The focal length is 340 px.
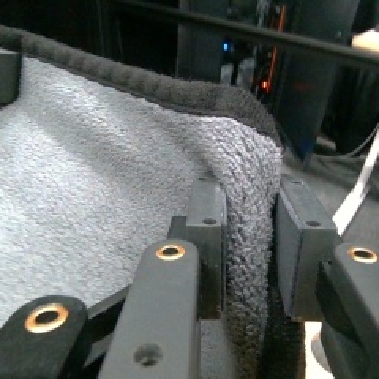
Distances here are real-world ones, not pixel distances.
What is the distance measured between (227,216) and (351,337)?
4.1 centimetres

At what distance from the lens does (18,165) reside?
140 mm

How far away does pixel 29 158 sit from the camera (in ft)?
0.464

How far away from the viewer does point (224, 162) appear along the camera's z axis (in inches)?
3.79

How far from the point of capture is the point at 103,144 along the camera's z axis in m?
0.132

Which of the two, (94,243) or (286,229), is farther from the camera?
(94,243)

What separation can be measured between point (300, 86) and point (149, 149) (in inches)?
64.19

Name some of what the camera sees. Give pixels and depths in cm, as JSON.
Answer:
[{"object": "towel", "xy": [43, 196], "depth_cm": 13.2}]

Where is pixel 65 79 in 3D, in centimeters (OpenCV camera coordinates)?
(-5.1, -4.6, 14.8)

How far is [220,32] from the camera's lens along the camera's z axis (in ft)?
3.356

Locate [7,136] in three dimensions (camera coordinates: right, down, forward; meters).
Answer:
(-0.075, -0.022, 0.147)

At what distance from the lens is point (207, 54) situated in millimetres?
1370

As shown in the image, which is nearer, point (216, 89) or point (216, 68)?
point (216, 89)

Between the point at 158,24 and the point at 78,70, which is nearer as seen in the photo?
the point at 78,70

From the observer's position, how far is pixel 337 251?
6.9cm

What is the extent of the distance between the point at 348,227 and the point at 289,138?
0.566 m

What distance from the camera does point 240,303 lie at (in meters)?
0.086

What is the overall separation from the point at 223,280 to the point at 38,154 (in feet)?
0.322
